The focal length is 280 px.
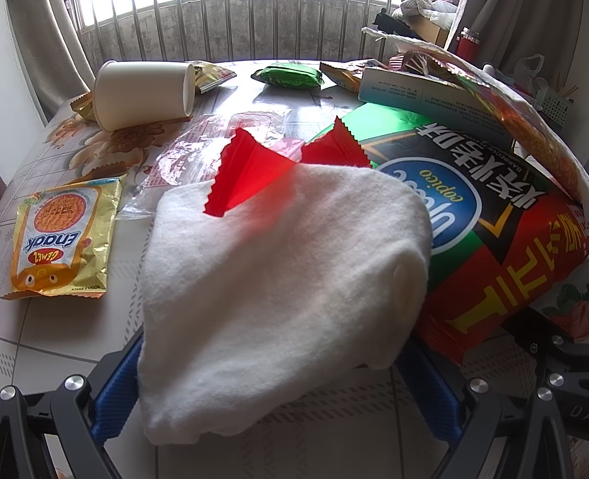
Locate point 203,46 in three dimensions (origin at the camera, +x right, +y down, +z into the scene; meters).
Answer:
(-0.589, -1.340, 1.493)

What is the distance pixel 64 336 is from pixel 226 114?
224 millimetres

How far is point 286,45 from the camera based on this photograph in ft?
5.223

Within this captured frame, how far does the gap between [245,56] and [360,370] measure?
204.8 cm

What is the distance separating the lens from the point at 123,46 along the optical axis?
1.327 meters

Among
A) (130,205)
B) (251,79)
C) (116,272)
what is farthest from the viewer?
(251,79)

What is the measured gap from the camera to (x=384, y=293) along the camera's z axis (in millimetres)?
74

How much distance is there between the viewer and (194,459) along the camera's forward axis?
0.263 feet

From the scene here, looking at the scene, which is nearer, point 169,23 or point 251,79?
point 251,79

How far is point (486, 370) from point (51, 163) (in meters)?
0.406

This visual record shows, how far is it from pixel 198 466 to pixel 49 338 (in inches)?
4.30

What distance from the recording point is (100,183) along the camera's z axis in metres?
0.165

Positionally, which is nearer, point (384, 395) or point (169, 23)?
point (384, 395)

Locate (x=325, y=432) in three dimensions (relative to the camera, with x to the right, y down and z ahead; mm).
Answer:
(14, 78, 92)

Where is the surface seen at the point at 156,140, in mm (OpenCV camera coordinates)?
(-119, -88, 210)

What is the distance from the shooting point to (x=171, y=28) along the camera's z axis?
1331mm

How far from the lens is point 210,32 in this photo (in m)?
1.417

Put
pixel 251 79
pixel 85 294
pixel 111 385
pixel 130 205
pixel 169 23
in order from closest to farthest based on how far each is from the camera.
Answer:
pixel 111 385 < pixel 85 294 < pixel 130 205 < pixel 251 79 < pixel 169 23

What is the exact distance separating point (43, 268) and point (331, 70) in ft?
1.082

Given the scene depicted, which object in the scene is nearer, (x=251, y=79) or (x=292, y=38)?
(x=251, y=79)

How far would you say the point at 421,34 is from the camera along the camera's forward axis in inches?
40.52

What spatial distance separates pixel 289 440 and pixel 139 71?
281mm

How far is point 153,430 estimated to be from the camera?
0.208 feet
